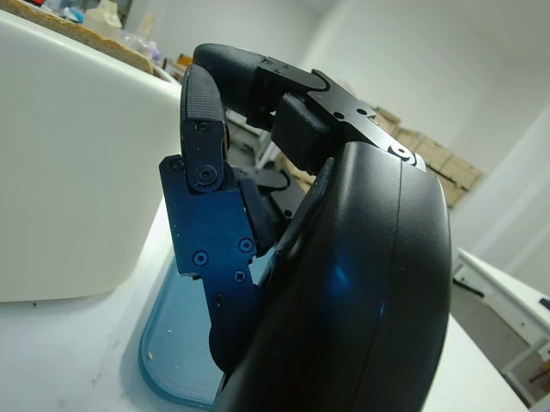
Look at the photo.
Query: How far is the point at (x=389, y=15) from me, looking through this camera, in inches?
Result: The camera is 101.7 inches from the point at (x=389, y=15).
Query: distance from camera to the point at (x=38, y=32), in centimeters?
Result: Close to 10.1 centimeters.
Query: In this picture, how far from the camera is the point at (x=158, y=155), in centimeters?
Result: I'd say 15.6 centimeters.
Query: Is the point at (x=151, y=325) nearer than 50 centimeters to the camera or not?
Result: Yes.
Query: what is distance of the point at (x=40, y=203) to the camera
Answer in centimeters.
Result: Estimated at 13.7 centimeters.
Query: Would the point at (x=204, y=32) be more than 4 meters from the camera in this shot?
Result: No.
